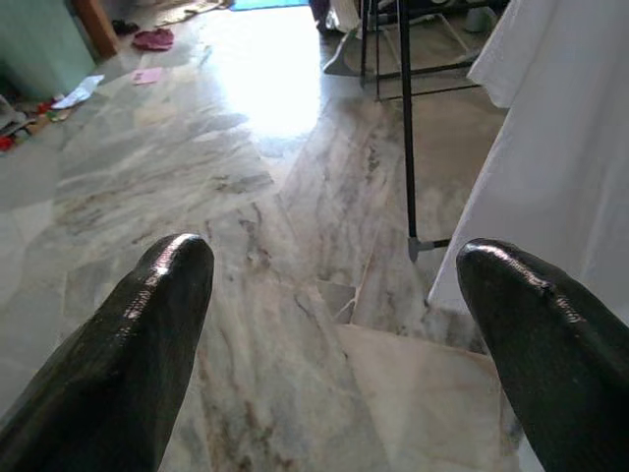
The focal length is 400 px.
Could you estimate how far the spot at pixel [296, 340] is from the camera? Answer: ~35 in
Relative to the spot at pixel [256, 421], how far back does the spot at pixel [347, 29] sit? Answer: ~25 in
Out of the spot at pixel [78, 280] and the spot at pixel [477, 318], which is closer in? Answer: the spot at pixel [477, 318]
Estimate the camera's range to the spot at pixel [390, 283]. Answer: ~38 in
